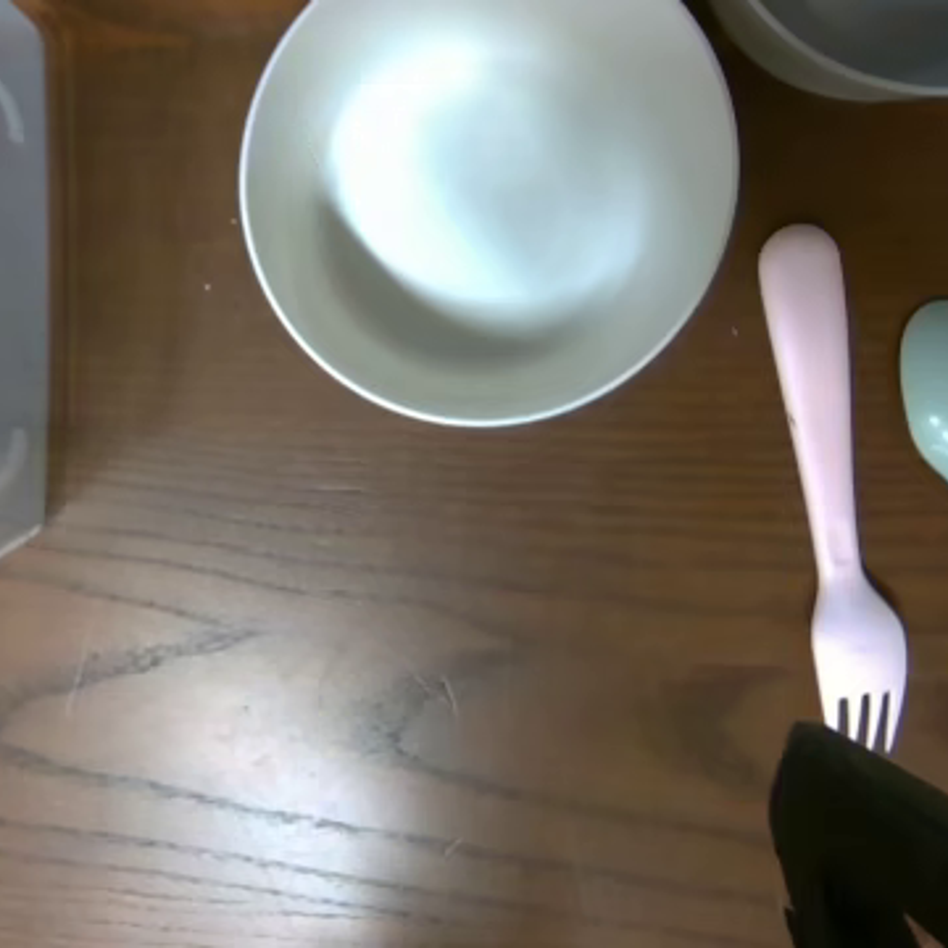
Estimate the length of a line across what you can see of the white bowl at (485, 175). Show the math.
Actual span ~ 11.7 cm
Edge pixels: (243, 213), (733, 213)
Span in the image = 733 - 243 = 490 px
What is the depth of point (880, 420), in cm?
24.5
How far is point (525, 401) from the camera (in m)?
0.218
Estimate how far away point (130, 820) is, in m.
0.290
